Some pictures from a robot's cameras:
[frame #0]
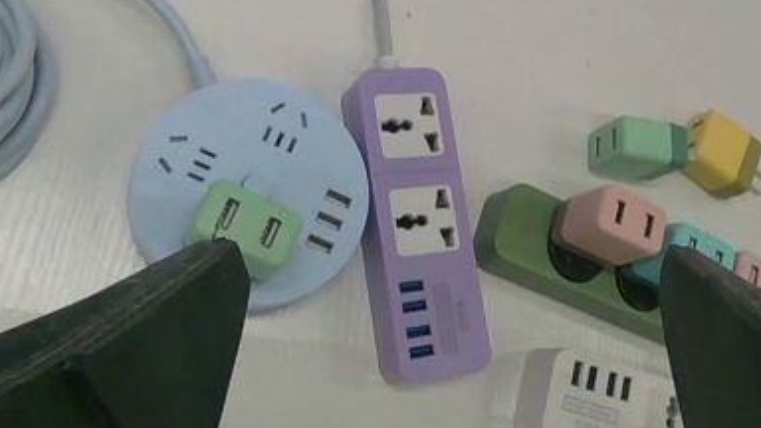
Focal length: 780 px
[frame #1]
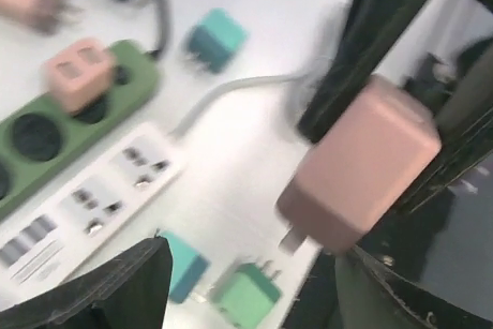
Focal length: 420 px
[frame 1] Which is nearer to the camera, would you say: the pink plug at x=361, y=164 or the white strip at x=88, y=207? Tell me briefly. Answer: It looks like the pink plug is nearer.
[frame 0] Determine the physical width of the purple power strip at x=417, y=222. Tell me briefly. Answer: The purple power strip at x=417, y=222: about 5.2 cm.
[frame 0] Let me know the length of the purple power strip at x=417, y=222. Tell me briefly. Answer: I'd put the purple power strip at x=417, y=222 at 15.5 cm.
